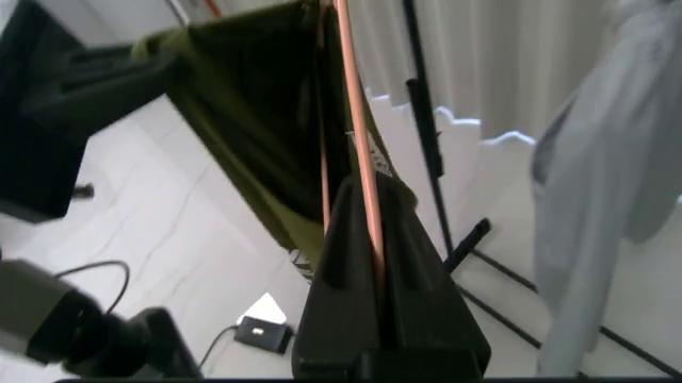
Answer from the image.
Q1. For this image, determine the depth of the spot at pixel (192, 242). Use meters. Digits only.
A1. 1.740

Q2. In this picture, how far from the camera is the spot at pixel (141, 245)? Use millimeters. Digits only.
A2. 1852

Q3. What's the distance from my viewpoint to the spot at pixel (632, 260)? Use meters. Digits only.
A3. 1.022

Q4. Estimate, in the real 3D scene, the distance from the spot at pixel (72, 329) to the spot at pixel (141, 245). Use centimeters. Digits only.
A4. 162.3

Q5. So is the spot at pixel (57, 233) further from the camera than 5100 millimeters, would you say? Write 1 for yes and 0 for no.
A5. 0

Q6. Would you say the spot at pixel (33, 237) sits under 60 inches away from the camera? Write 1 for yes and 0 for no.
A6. 0

